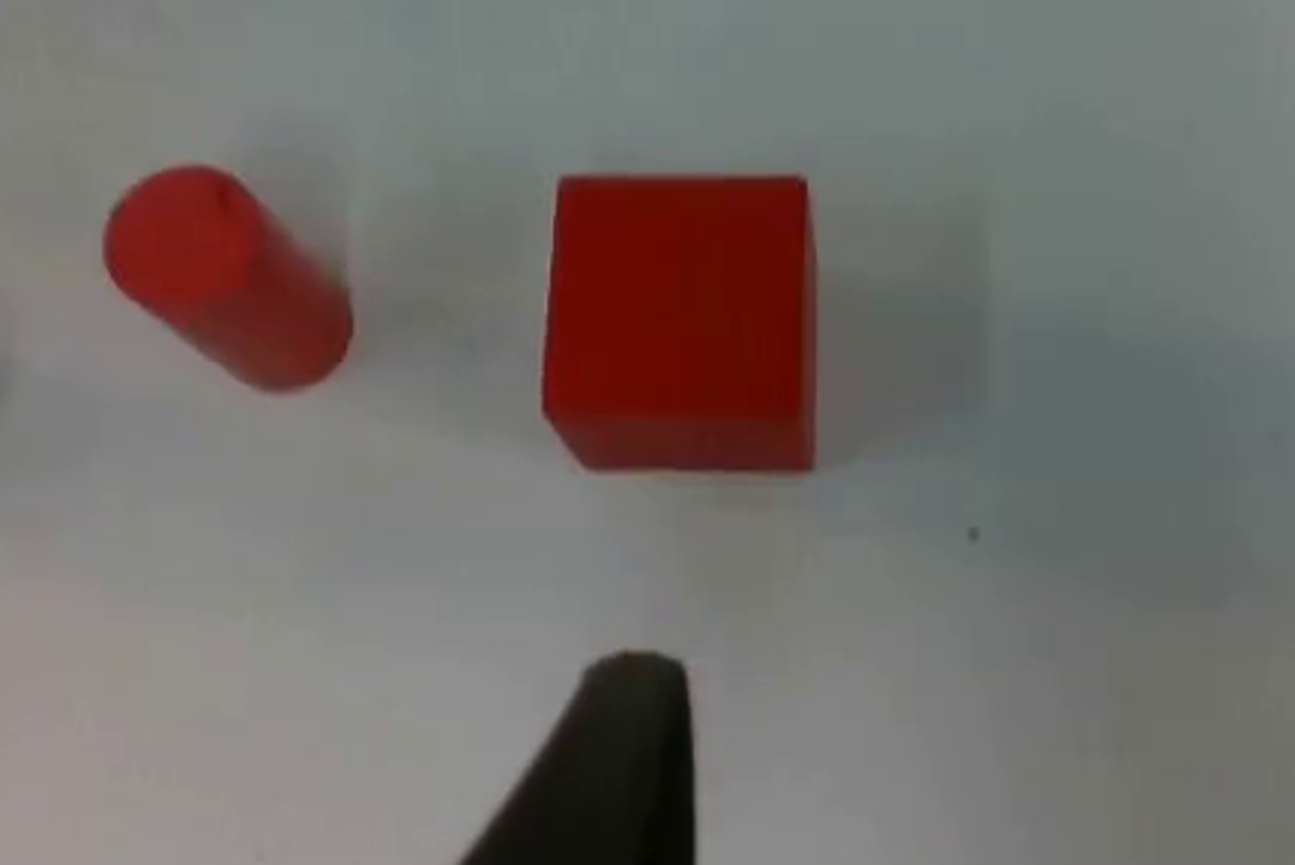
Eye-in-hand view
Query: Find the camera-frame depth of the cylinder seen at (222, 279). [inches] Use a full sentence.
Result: In camera coordinates, the cylinder seen at (222, 279) has a depth of 12.9 in.
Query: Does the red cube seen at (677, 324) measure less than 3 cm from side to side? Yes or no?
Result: no
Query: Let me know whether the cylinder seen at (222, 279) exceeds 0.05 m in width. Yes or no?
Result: no
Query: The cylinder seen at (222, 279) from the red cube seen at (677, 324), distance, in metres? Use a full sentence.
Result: Taking depth into account, the cylinder seen at (222, 279) and the red cube seen at (677, 324) are 0.082 m apart.
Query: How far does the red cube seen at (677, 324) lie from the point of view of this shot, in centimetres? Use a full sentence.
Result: The camera is separated from the red cube seen at (677, 324) by 32.6 cm.
